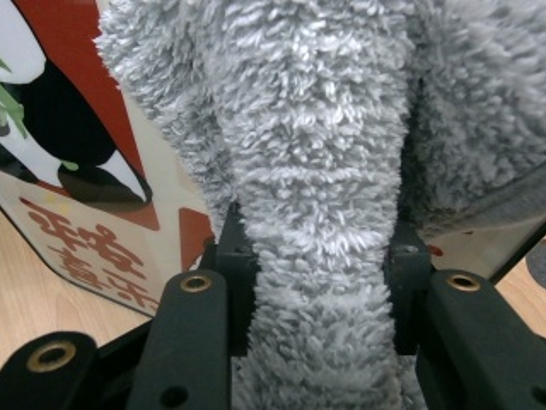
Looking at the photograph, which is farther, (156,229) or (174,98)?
(156,229)

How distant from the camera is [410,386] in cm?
8.2

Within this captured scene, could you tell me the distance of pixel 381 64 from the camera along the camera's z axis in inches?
2.67

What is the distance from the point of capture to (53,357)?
59 millimetres

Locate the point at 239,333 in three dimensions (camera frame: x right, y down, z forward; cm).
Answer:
(-0.7, 2.8, 8.0)

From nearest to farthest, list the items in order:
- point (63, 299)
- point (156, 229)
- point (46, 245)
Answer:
point (156, 229) → point (46, 245) → point (63, 299)

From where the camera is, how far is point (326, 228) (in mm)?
73

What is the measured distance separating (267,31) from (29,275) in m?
0.385

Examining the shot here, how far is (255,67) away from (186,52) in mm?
22

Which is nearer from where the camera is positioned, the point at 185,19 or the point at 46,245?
the point at 185,19

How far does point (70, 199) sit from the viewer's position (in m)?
0.219

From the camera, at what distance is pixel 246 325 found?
0.080m

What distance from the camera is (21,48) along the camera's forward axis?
143 mm

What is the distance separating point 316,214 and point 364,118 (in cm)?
2.0

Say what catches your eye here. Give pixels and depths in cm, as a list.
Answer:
- fluffy grey microfibre cloth (318, 171): 7.1 cm

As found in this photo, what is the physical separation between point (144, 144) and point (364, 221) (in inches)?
4.53

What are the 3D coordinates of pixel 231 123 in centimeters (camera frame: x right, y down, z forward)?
(-0.8, -1.6, 7.4)

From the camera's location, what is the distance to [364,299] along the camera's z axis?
0.240 ft
